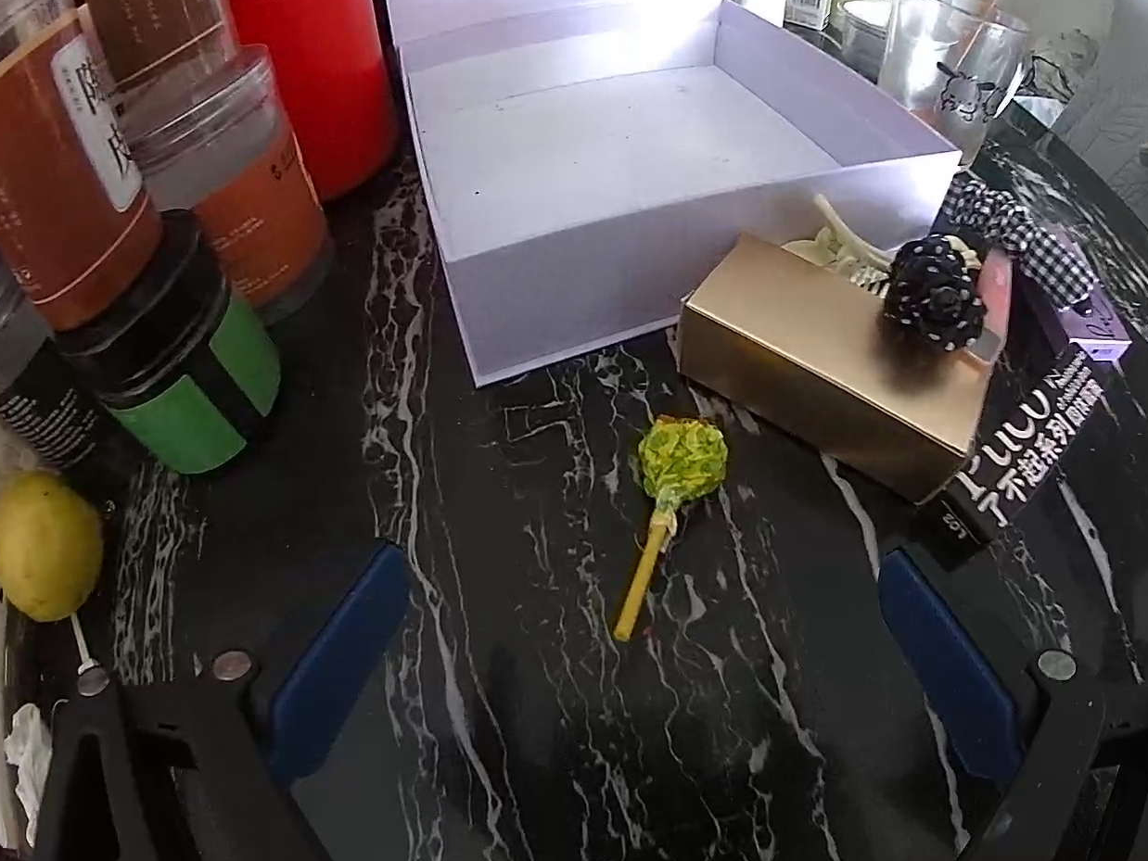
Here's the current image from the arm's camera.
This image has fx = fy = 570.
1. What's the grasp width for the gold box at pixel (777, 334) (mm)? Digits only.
54
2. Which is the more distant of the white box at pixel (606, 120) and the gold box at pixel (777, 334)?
white box
